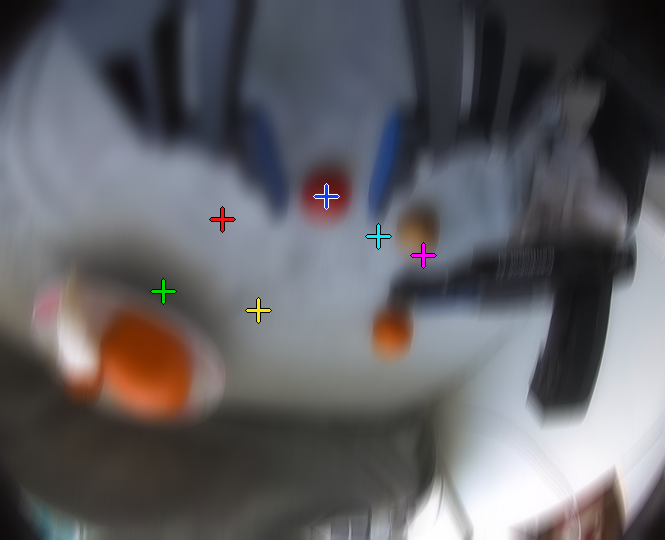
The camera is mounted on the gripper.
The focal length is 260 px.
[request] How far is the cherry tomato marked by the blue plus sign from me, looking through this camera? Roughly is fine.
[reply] It's roughly 12 centimeters from the lens.
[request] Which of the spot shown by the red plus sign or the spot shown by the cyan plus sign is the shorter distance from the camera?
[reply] Should be the spot shown by the red plus sign.
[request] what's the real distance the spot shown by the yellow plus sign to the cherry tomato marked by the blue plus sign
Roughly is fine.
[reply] Roughly 10 centimeters in a straight line.
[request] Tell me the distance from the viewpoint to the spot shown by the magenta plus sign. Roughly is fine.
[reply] Roughly 19 centimeters from the viewpoint.
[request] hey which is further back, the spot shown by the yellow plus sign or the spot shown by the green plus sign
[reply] The spot shown by the yellow plus sign is further away.
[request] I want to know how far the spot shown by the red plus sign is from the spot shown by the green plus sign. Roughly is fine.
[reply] Just about 7 centimeters.
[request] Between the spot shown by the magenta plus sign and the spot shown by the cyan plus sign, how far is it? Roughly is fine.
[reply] Just about 5 centimeters.
